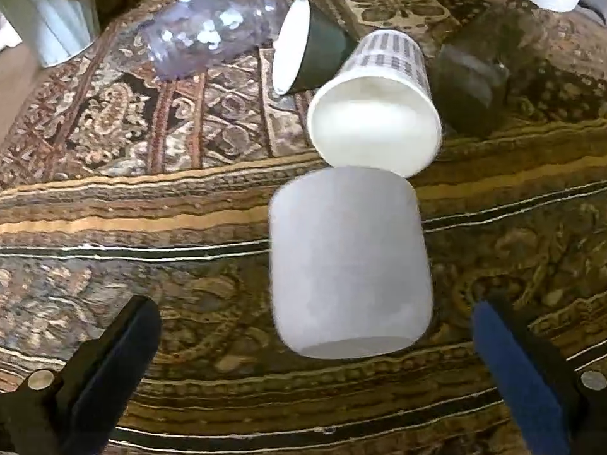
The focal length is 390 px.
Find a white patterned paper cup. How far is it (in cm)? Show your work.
Pixel: (377, 105)
Endpoints: (318, 90), (437, 110)
Size in the image = √((437 − 318)² + (110 − 90)²) = 121 px
Actual size ≈ 6.3 cm
Distance from the camera = focal length × actual size ÷ size in the image = 390 × 6.3 ÷ 121 = 20.3 cm
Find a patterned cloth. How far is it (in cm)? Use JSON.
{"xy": [207, 399], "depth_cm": 16.0}
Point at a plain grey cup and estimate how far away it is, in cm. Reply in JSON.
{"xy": [350, 260], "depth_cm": 13.8}
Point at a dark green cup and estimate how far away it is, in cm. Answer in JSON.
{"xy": [311, 45], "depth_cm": 24.6}
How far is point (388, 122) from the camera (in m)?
0.202
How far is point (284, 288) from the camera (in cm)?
14.1
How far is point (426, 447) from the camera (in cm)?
13.8
